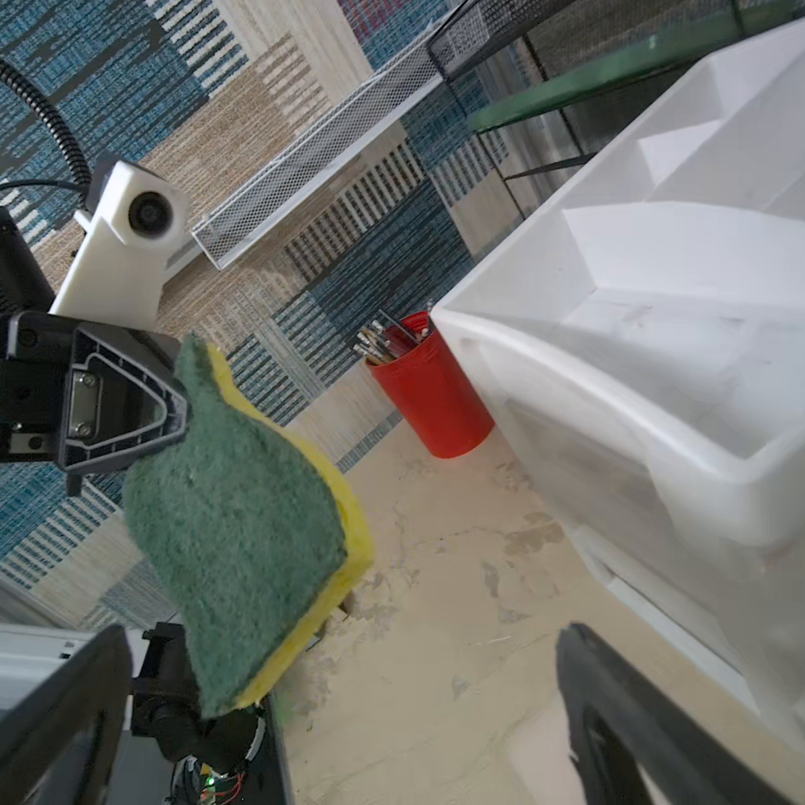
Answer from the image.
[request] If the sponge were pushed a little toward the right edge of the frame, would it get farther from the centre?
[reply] No
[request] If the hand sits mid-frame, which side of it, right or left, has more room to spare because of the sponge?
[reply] Right
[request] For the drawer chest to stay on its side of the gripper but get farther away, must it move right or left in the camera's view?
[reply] Right
